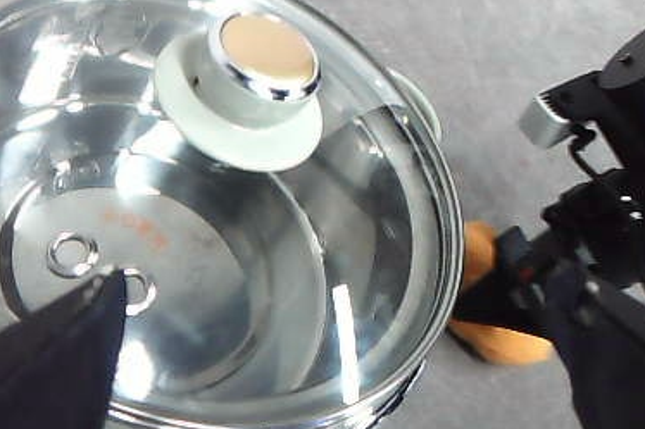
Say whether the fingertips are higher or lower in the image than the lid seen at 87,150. The fingertips are lower in the image.
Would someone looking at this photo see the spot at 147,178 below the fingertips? No.
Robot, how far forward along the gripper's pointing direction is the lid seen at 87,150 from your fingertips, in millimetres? The remaining forward travel before the fingers are even with the lid seen at 87,150 is 257 mm.
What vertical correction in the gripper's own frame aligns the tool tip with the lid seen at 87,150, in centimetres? The TCP, moving up or down in the end effector's frame to center on the lid seen at 87,150, needs to go 7.7 cm down.
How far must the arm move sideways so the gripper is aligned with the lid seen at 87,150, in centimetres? Measured left/right from the fingertips, the lid seen at 87,150 sits 12.8 cm to the left.
